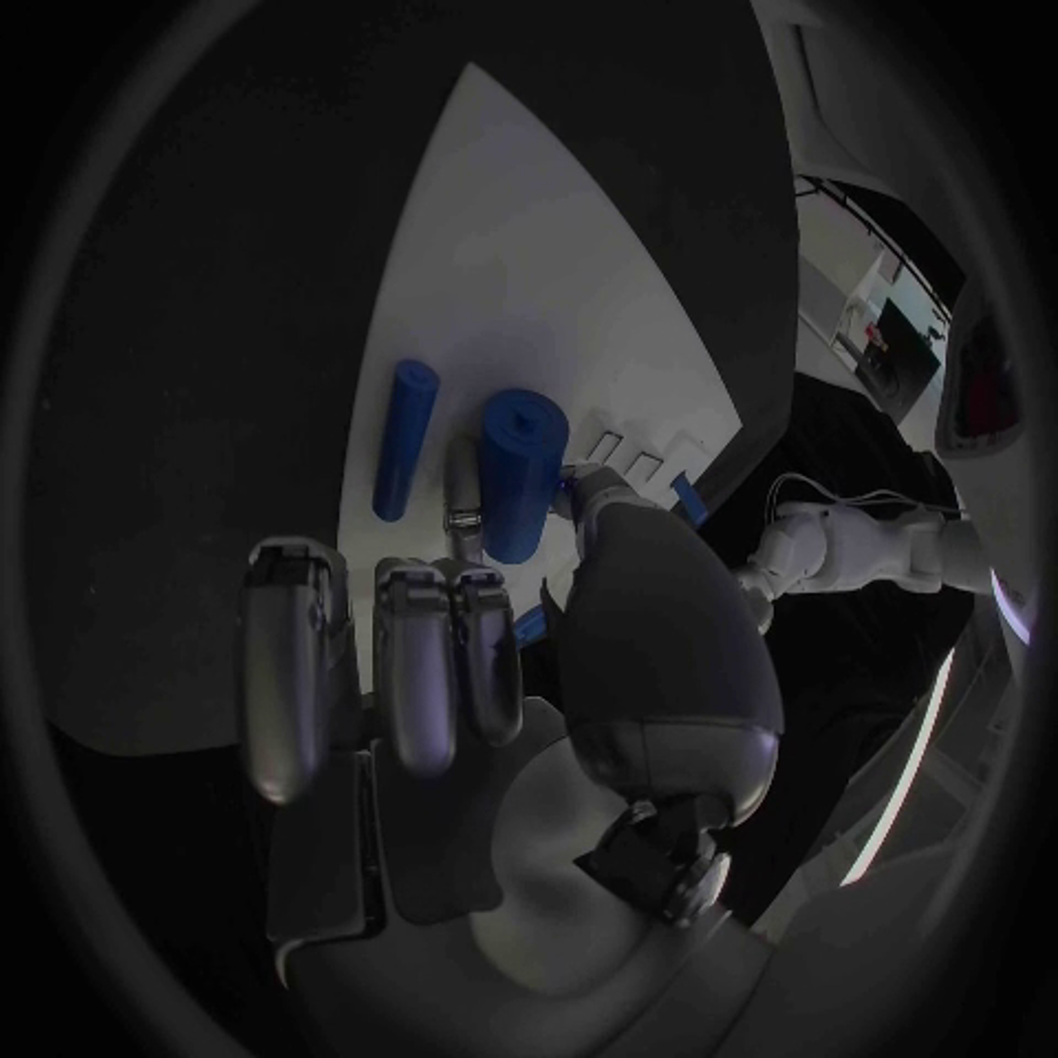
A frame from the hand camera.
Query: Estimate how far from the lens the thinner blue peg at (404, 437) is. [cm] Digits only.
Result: 8.8
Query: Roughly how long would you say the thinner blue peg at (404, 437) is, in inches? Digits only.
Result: 2.0
